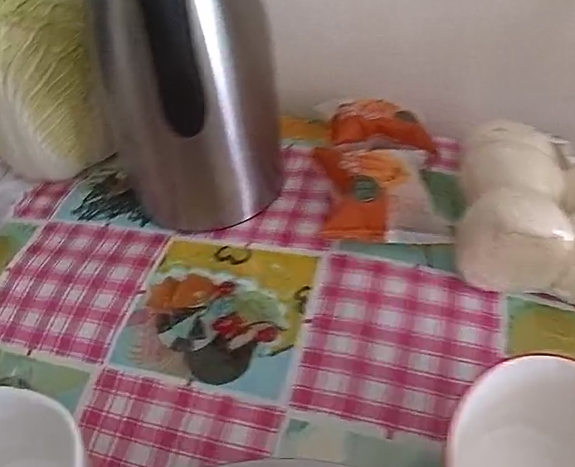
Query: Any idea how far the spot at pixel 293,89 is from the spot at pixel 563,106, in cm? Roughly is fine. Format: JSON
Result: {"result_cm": 27}
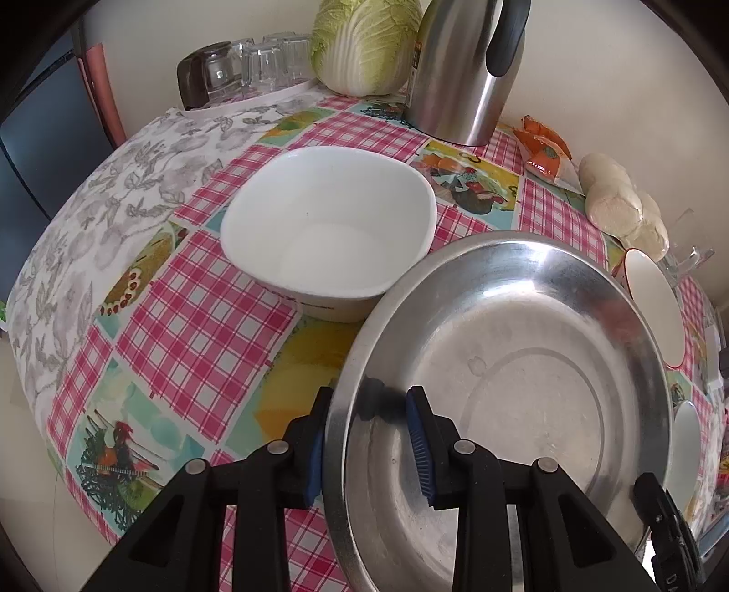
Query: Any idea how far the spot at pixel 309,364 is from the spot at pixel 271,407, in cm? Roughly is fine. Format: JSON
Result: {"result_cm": 3}
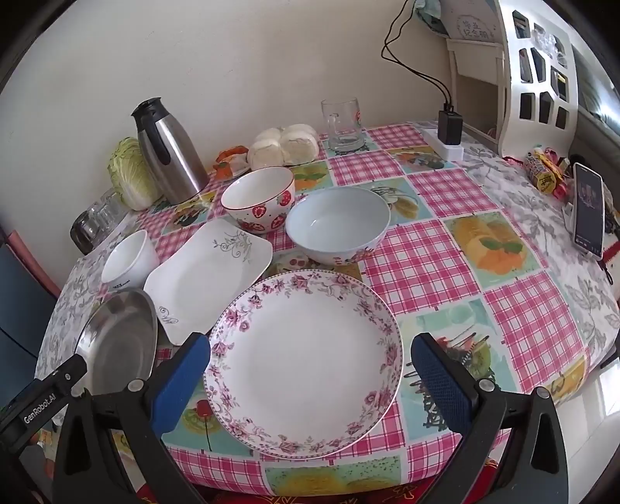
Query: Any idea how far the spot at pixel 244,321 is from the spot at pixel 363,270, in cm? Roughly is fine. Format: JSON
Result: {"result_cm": 14}
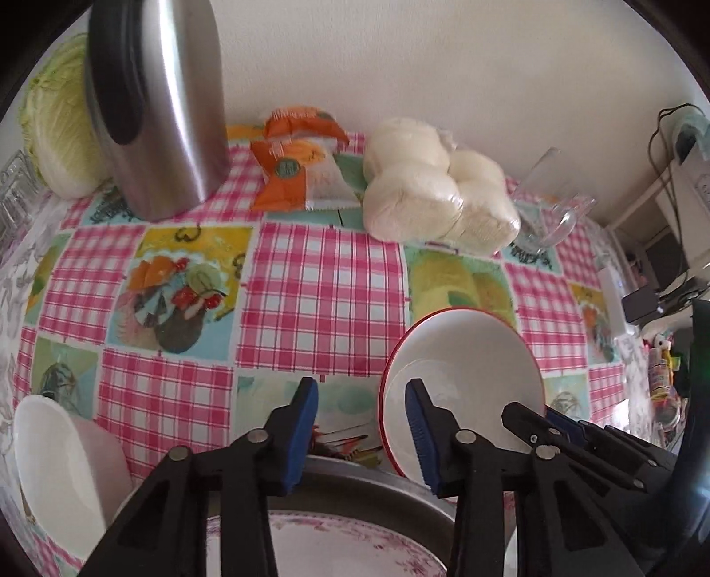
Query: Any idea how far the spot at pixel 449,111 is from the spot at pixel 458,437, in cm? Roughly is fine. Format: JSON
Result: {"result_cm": 40}
